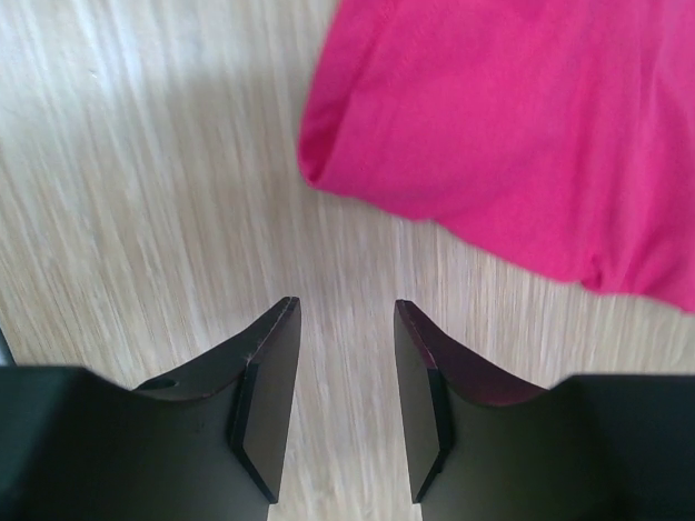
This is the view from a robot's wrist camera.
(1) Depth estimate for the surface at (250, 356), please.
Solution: It's about 9.4 centimetres away.
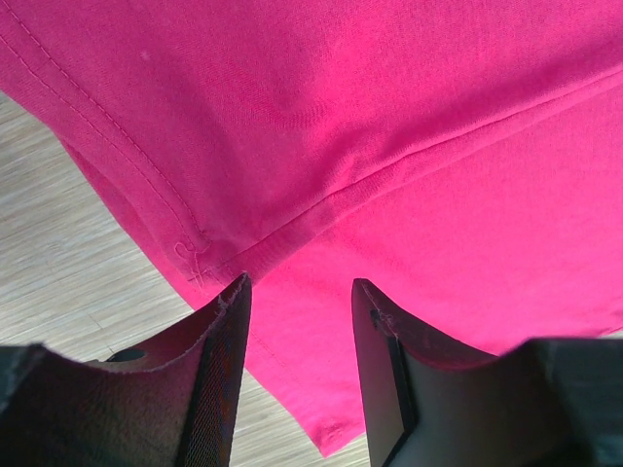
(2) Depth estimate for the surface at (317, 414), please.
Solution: It's about 26.8 centimetres away.
